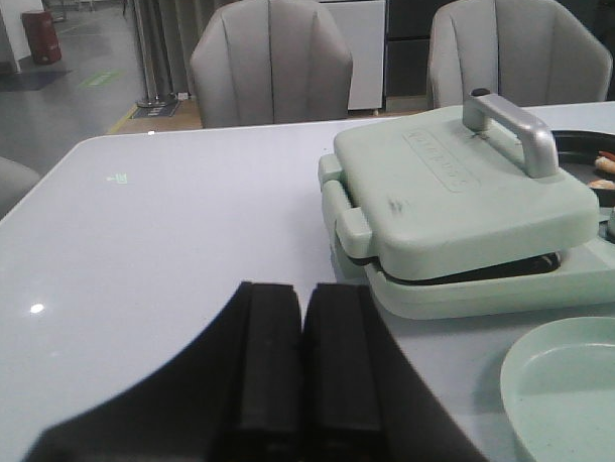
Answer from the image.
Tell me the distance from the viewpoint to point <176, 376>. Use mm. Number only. 78
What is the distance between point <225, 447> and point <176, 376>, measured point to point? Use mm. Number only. 14
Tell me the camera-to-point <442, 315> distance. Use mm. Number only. 383
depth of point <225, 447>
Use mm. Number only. 71
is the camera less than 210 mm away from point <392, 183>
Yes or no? No.
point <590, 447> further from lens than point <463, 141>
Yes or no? No.
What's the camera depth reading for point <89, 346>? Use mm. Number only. 413
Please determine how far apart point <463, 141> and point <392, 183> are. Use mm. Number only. 96
